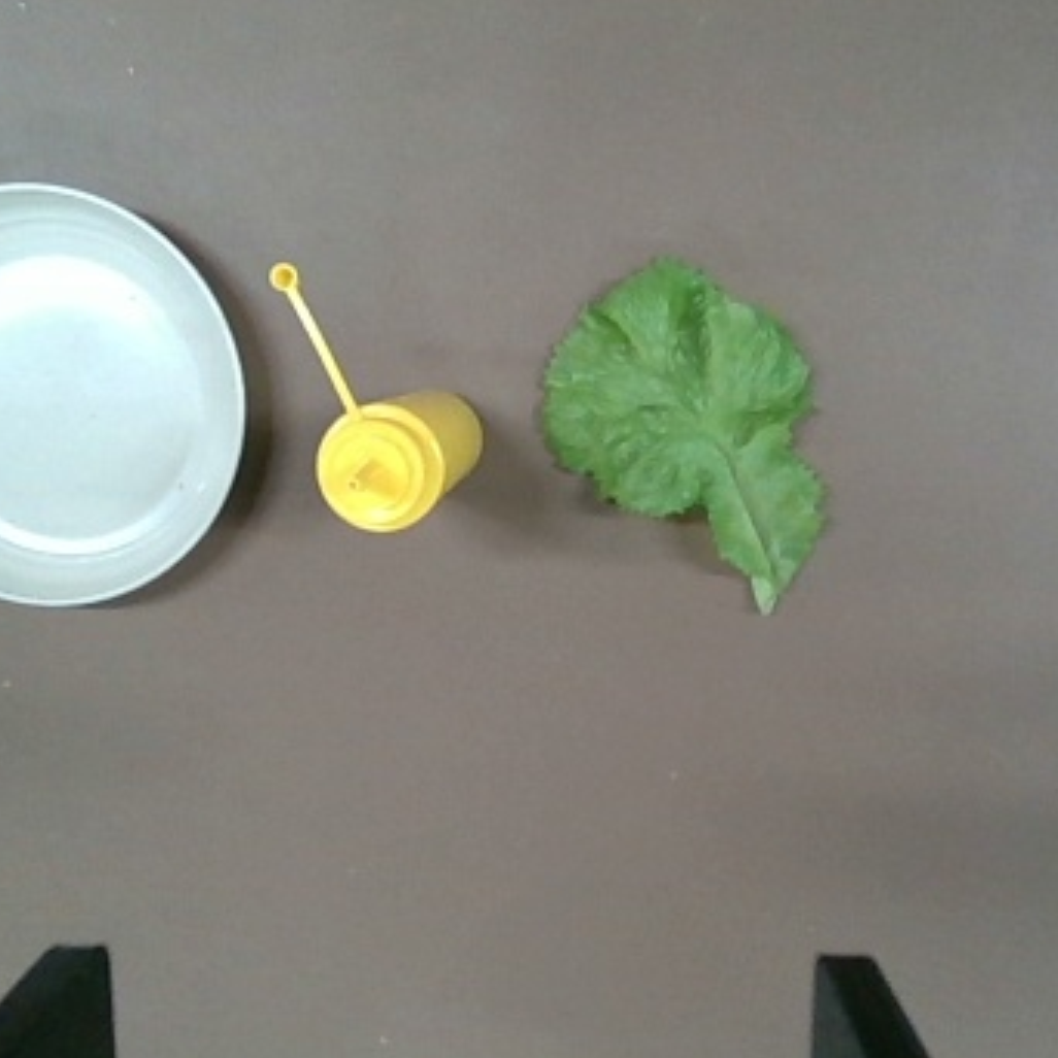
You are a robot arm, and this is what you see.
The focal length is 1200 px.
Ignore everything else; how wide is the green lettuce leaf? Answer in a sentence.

My estimate is 5.7 inches.

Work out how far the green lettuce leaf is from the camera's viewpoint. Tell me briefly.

Roughly 22.0 inches from the viewpoint.

